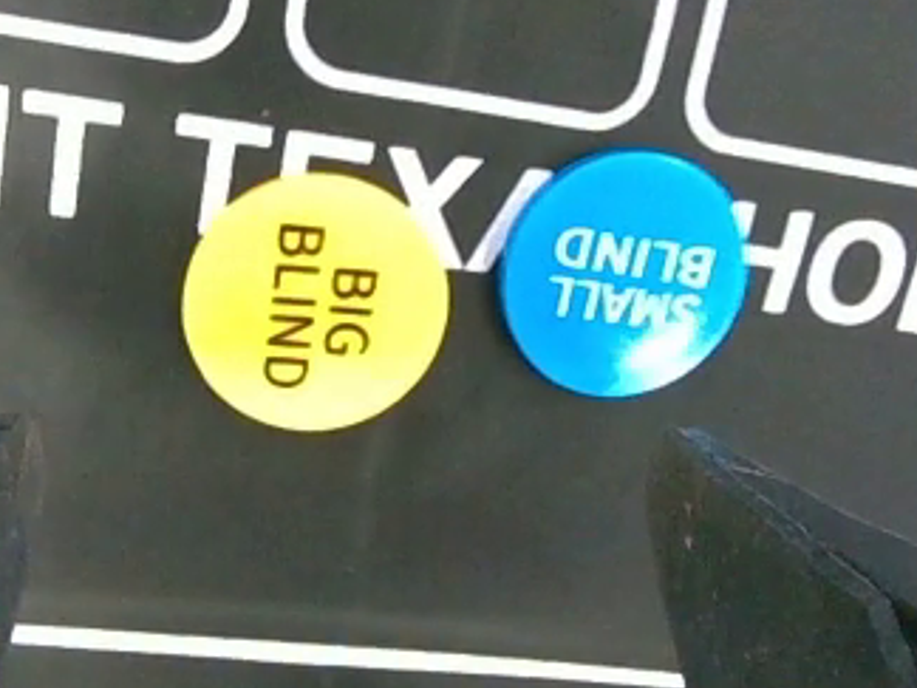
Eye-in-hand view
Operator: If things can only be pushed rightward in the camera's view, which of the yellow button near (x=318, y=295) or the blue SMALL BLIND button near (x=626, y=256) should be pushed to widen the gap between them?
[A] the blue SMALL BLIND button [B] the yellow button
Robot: [A]
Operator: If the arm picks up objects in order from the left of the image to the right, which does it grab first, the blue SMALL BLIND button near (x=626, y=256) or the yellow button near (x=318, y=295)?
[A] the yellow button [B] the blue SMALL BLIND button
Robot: [A]
